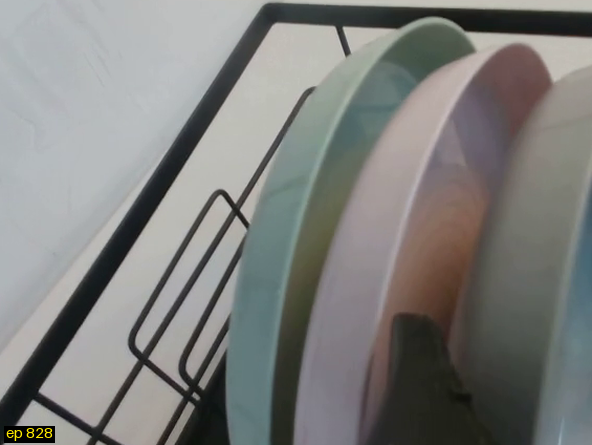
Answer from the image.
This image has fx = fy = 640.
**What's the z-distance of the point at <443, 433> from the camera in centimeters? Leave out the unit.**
7.3

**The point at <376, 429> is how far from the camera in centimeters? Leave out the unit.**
7.5

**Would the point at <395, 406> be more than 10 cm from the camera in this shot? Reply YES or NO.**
NO.

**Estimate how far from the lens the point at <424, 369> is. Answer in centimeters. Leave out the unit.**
9.0

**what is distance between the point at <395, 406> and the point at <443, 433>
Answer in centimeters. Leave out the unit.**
0.8

